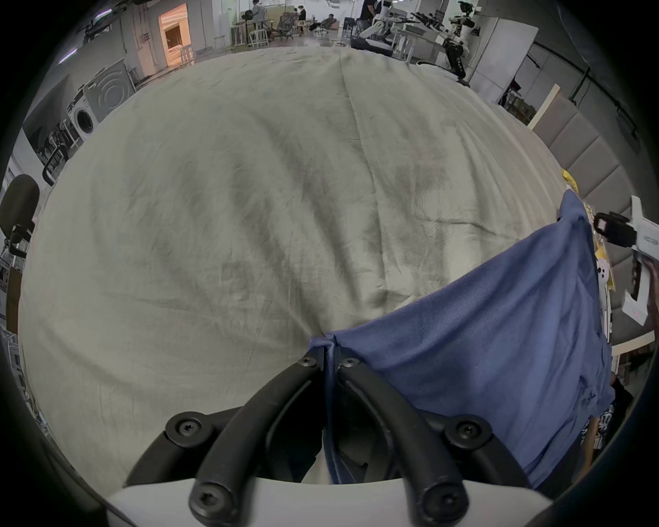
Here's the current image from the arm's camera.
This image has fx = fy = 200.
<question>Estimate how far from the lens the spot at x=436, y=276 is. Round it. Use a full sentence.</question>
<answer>Relative to the camera, the spot at x=436, y=276 sits at a depth of 11 cm.</answer>
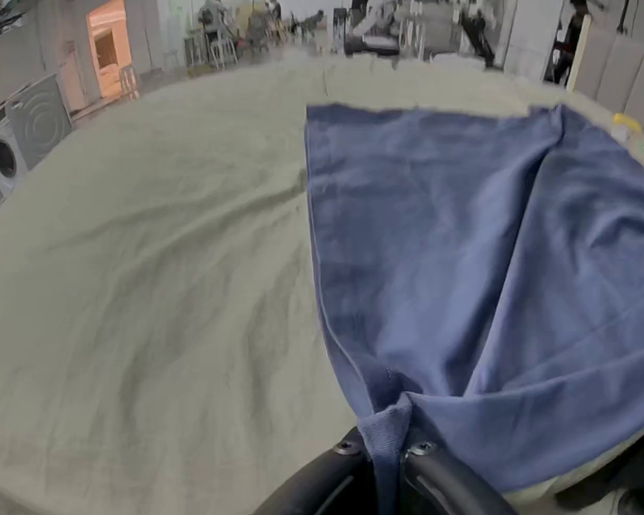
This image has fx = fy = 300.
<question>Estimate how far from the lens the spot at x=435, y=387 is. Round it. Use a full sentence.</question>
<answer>Relative to the camera, the spot at x=435, y=387 sits at a depth of 12 cm.</answer>
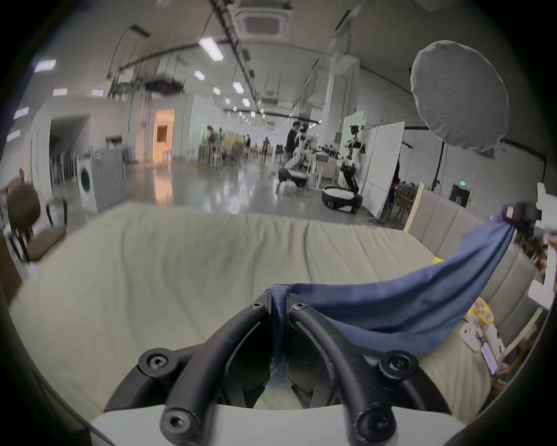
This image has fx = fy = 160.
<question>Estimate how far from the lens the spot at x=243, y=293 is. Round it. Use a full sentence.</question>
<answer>Relative to the camera, the spot at x=243, y=293 sits at a depth of 38 cm.</answer>
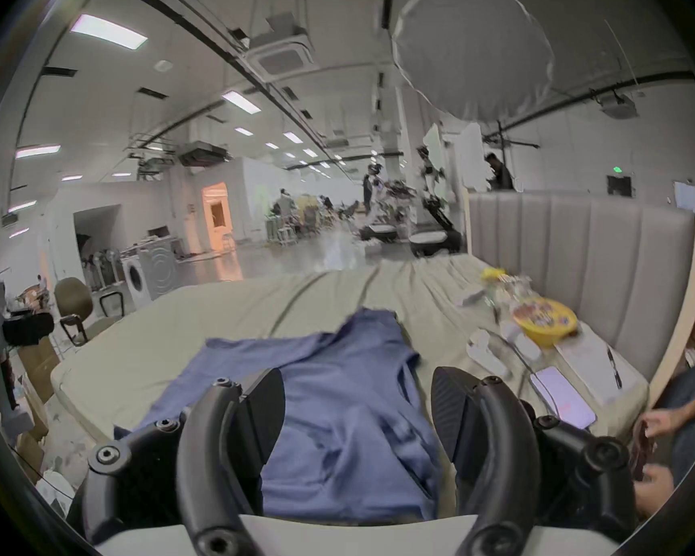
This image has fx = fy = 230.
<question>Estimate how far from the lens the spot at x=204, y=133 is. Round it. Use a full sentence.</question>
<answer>Relative to the camera, the spot at x=204, y=133 sits at a depth of 557 cm.</answer>
